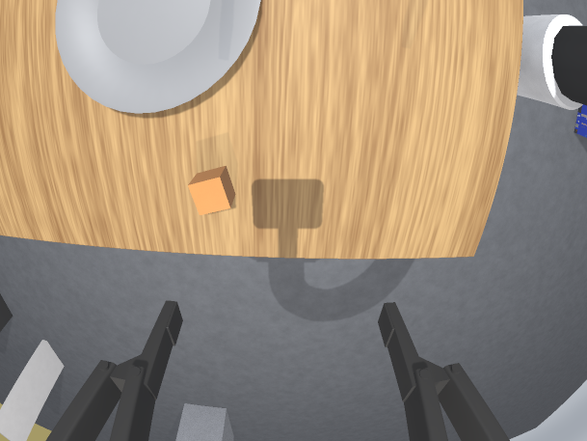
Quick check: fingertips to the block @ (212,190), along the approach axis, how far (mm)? 96
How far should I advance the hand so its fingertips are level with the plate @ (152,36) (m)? 0.122
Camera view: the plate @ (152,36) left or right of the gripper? left
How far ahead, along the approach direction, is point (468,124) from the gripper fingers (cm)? 12.2
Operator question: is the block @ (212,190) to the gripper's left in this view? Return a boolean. true
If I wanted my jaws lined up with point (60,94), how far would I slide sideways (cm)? left: 19.2
